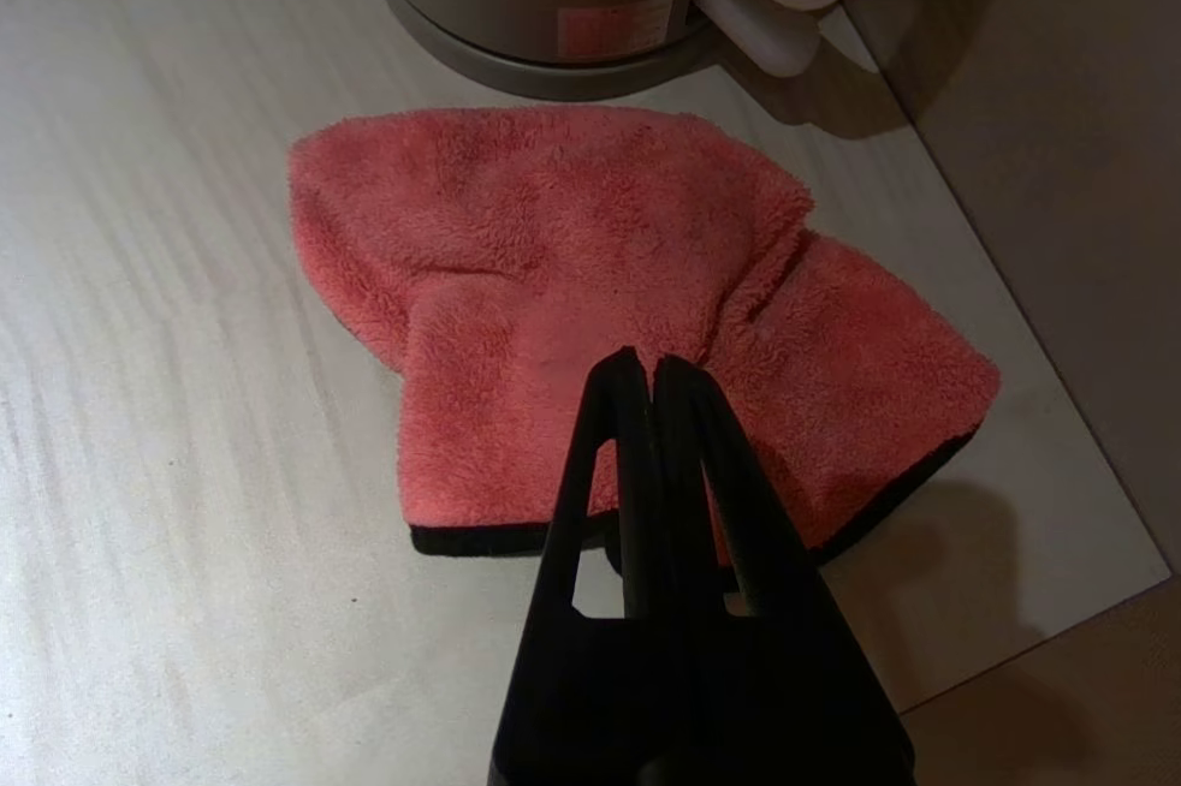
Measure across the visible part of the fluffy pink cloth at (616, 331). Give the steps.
Actual span ≈ 17.8 cm
Endpoints: (346, 327), (964, 338)
Span in the image = √((964 − 346)² + (338 − 327)²) = 618 px
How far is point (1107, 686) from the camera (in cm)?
22.6
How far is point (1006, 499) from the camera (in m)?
0.24
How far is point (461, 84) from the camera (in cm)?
26.4
